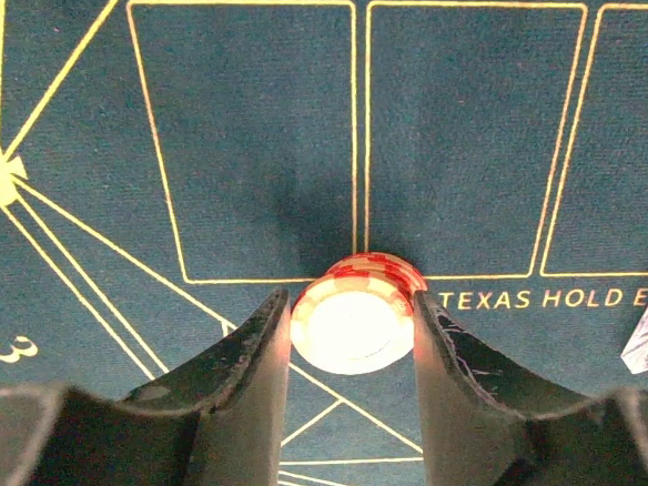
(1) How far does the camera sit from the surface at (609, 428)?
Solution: It's 0.034 m away.
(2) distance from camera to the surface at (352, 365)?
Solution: Looks like 0.148 m.
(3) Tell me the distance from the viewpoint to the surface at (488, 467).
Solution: About 0.056 m from the camera.
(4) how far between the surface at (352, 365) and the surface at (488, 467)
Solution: roughly 0.094 m
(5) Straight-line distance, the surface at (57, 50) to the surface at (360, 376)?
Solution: Around 0.150 m, point to point.
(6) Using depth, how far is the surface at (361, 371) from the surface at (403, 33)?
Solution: Best guess: 0.100 m.
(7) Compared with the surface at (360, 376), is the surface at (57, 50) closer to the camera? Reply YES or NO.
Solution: YES.
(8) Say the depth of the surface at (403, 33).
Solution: The surface at (403, 33) sits about 0.128 m away.
